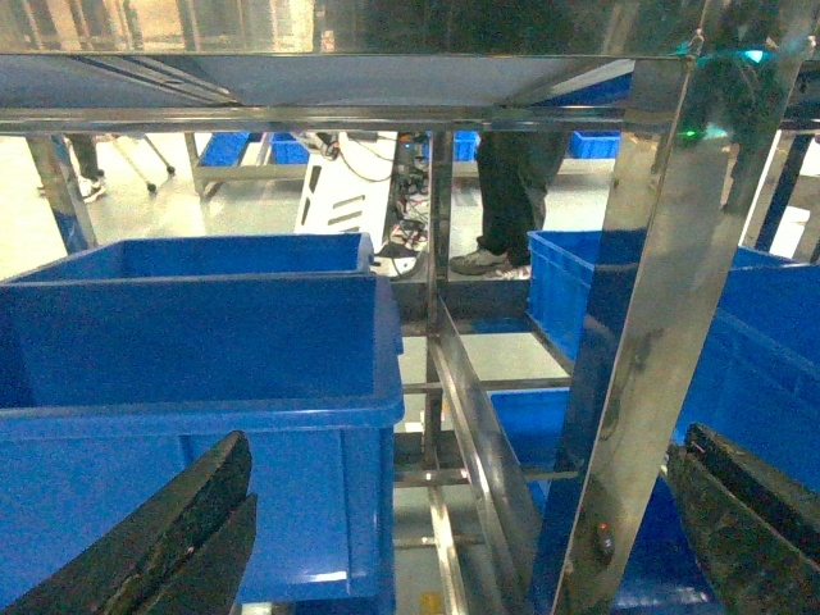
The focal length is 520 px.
**Determine how far the end effector tips are from the blue box at 314,410.**
About 23.2 centimeters.

